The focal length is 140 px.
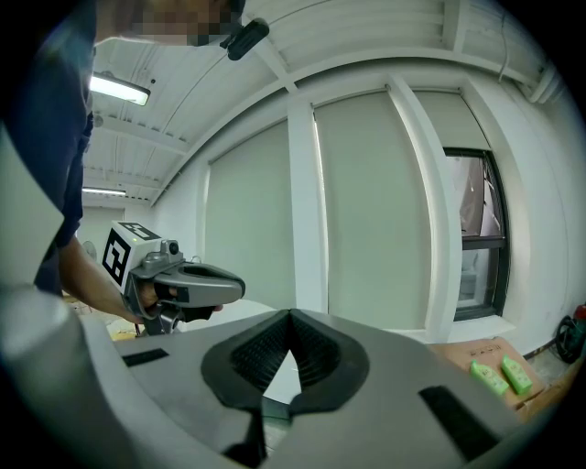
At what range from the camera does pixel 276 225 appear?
1.26m

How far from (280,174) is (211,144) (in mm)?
1368

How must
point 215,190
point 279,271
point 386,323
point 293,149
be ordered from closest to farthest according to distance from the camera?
point 386,323 → point 293,149 → point 279,271 → point 215,190

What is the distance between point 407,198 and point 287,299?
126.4 centimetres

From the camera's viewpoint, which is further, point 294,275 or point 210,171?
point 210,171

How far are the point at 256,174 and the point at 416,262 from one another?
1.63 metres

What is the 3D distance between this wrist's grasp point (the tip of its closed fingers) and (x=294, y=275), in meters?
1.09

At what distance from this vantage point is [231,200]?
5.178 feet

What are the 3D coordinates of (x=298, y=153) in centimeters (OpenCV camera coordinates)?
(4.3, -68.4, 102.8)

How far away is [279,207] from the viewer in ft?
4.10

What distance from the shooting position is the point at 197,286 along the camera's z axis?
12.8 centimetres

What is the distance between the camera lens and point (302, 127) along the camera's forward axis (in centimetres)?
101.5

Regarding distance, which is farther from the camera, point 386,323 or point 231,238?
point 231,238

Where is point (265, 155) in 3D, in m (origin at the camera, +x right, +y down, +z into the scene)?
(-0.299, -0.889, 1.358)

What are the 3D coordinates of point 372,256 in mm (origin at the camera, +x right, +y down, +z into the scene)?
(564, 138, 904)

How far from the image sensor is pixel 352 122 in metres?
0.95

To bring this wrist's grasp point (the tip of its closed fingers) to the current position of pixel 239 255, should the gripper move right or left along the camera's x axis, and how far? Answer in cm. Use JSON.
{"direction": "left", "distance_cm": 58.7}

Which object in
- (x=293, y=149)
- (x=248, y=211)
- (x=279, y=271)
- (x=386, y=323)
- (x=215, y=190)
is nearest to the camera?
(x=386, y=323)

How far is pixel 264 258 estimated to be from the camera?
1320 mm

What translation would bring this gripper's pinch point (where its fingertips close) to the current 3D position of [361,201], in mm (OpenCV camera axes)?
(509, -320, 835)

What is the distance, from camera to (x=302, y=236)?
39.10 inches

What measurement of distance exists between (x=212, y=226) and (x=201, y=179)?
0.79 metres

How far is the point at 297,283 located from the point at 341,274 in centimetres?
34.6

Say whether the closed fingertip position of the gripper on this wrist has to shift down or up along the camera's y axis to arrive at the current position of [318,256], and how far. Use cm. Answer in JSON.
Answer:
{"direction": "down", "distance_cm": 7.4}

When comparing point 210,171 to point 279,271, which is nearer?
point 279,271

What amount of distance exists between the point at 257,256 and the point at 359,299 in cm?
98.6

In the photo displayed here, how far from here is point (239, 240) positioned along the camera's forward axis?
148.6 centimetres
